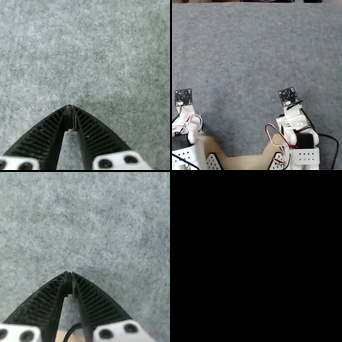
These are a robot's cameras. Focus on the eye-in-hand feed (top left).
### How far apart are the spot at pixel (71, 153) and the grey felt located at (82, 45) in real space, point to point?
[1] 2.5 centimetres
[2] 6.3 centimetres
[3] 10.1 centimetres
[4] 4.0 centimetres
3

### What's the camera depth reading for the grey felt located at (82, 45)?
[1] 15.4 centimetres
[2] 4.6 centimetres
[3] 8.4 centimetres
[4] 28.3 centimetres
1

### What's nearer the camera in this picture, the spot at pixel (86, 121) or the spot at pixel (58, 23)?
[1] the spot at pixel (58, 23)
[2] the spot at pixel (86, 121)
2

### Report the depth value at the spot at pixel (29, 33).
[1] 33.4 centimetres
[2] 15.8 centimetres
2

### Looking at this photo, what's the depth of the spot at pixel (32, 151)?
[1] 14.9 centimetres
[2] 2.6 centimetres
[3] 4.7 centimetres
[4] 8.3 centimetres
4

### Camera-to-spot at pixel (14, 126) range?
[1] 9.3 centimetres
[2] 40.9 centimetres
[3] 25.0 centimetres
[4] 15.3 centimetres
4

